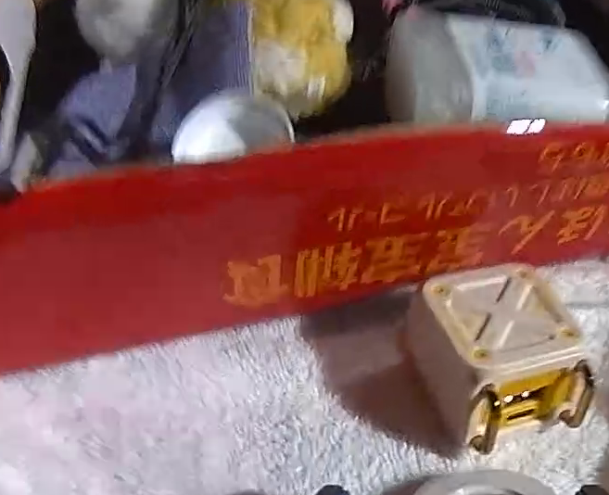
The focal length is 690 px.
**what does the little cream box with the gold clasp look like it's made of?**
it looks like it's made of hard plastic with shiny gold-coloured trim.

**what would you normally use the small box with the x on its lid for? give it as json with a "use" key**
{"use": "holding small items"}

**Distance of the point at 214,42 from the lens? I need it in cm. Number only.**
25.3

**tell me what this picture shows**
a small cream box with gold trim sits on a fluffy white surface beside a red box with upside-down gold writing, which has a mix of things behind its edge, including a yellow fuzzy item and a pale bottle-like container.

